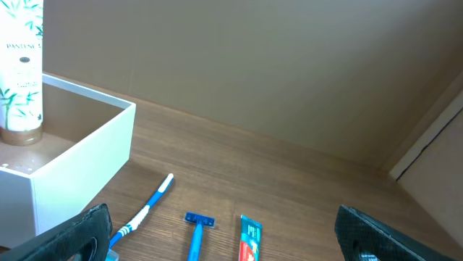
**Sideways, where's the toothbrush at pixel (x=131, y=227) compared to the fingertips? No need to be exact. Answer in a sentence.**
The left-right offset of the toothbrush at pixel (x=131, y=227) with respect to the end effector is 11 centimeters left.

**Which way should the end effector shift to line up with the toothpaste, left or right? Tell me briefly.**
The toothpaste lies to the gripper's right.

**Estimate the vertical offset, in the gripper's frame, from the end-effector axis to the toothbrush at pixel (x=131, y=227). No need to be exact. Answer in a sentence.**
According to the wrist camera, the toothbrush at pixel (x=131, y=227) sits relative to the claw's center line at 14 centimeters down.

**In this picture, how far from the camera is the toothpaste? No need to be exact. Answer in a sentence.**
The camera sees the toothpaste at a depth of 33 centimeters.

**Along the direction of approach, how far does the toothbrush at pixel (x=131, y=227) lie ahead of the tips? No need to be exact. Answer in a sentence.**
To be level with the toothbrush at pixel (x=131, y=227), the gripper must still advance 13 centimeters.

